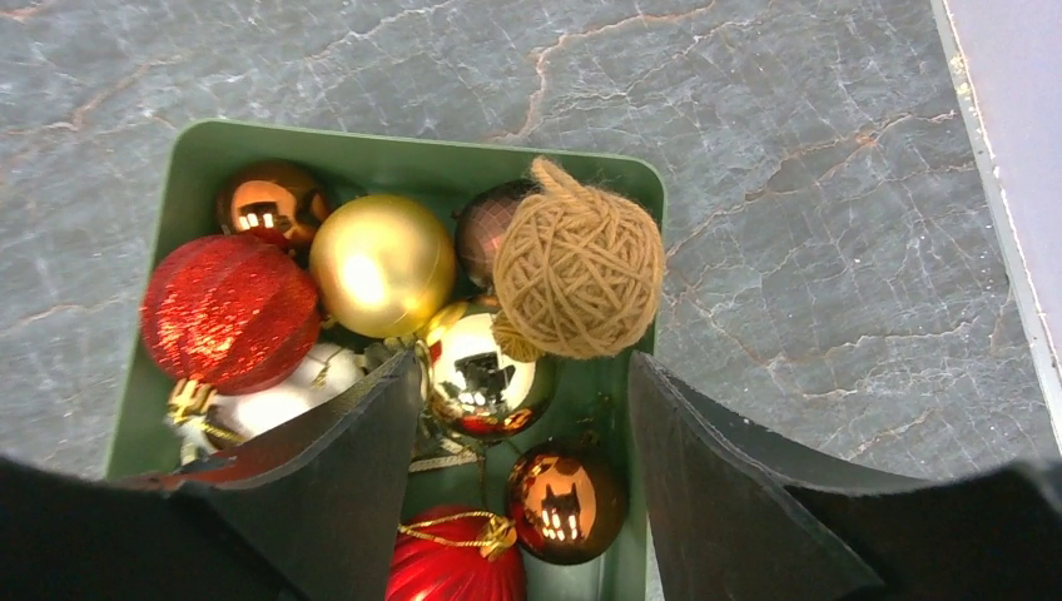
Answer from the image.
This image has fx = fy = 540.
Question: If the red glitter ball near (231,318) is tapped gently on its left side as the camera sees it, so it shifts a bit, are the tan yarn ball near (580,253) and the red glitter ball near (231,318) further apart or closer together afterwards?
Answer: closer together

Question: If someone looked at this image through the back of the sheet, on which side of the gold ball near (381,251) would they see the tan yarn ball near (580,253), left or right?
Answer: left

